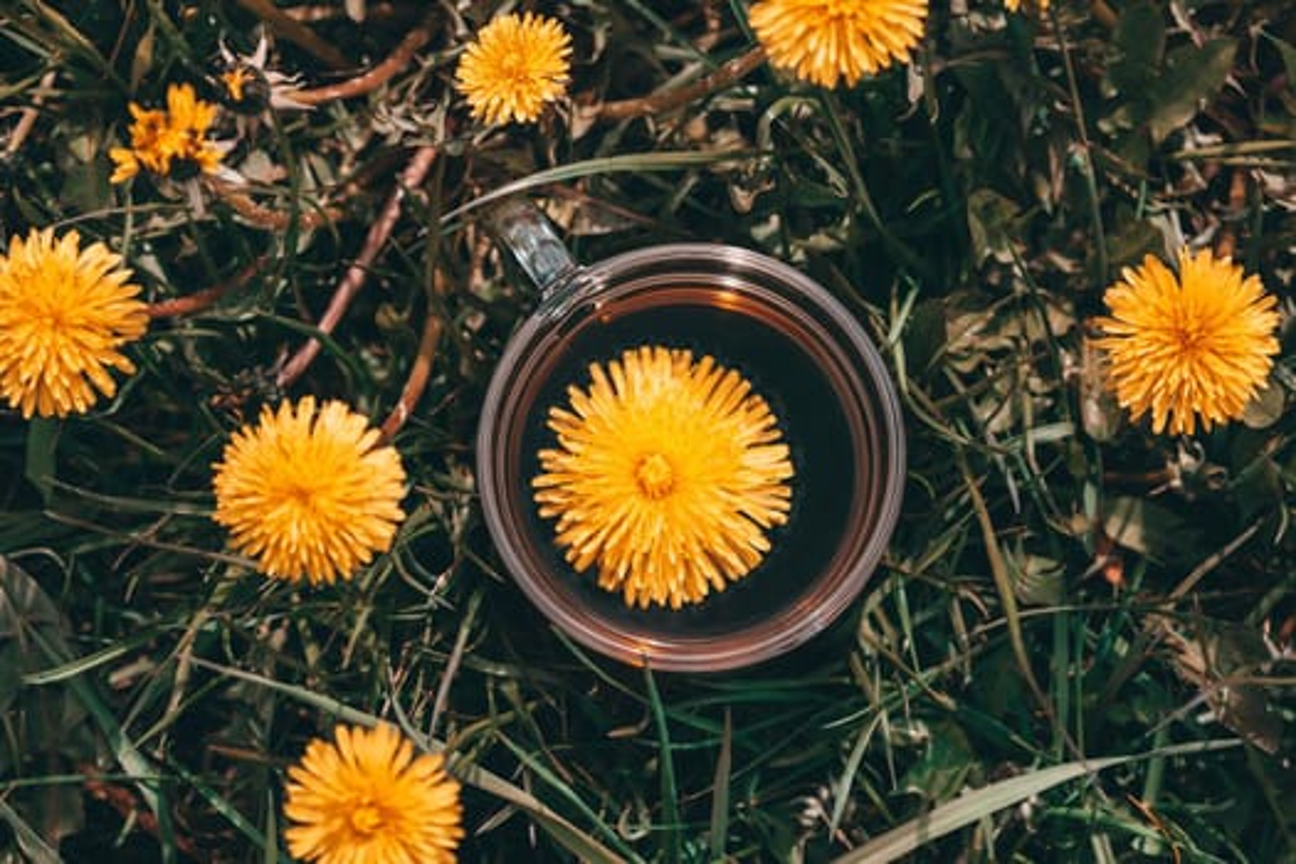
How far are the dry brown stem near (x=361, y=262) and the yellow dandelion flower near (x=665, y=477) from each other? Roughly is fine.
about 3 in
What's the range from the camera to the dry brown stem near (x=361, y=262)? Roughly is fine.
about 17 in
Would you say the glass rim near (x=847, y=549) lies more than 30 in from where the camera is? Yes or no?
no
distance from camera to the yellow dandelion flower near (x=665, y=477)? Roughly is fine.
about 15 in
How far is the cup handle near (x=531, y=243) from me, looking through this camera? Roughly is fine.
about 16 in
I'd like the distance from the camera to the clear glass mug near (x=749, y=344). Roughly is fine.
about 17 in
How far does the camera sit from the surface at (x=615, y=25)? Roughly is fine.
about 17 in
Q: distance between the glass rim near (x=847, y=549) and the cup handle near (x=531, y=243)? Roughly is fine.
about 3 in
